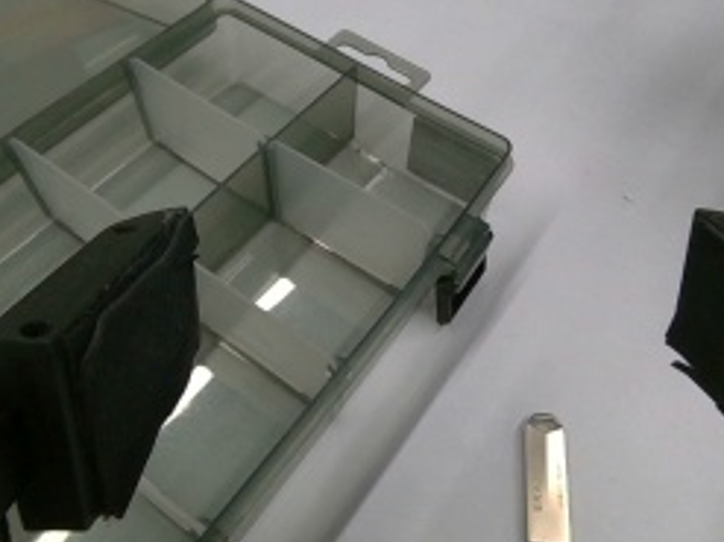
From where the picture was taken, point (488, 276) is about 23 cm away.
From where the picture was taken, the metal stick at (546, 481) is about 19 cm away.
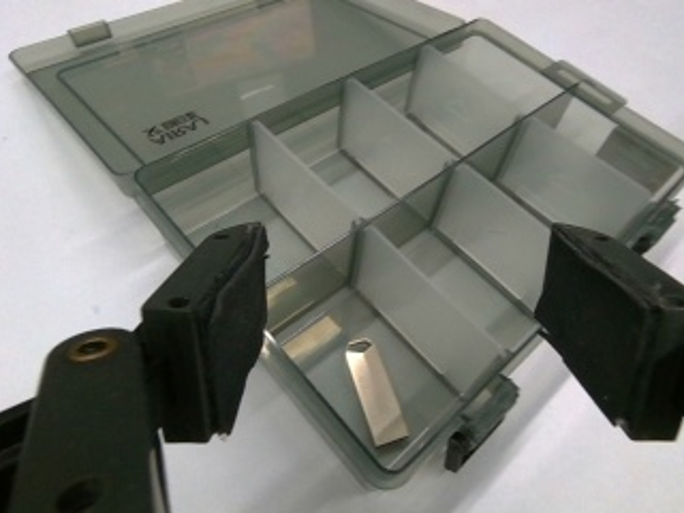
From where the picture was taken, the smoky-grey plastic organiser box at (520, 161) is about 21 cm away.
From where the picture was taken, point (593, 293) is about 8 cm away.
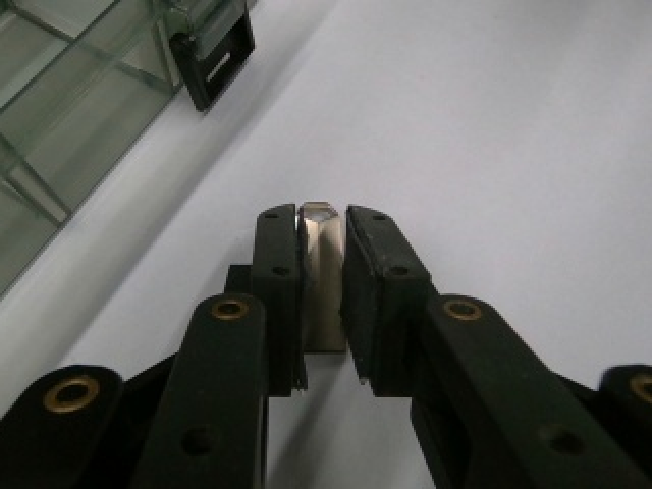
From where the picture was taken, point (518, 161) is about 13 cm away.
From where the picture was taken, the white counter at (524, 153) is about 13 cm away.
